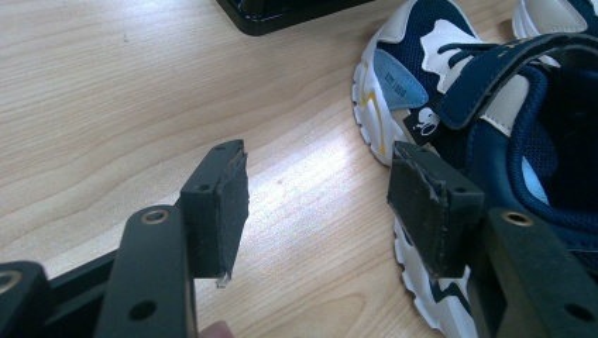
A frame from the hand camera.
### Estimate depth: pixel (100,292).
6.4 cm

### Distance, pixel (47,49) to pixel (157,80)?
6.6 cm

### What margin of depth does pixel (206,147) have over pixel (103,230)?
3.0 cm

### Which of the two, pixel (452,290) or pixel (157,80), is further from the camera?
Pixel (157,80)

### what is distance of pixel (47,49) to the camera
18.1 cm

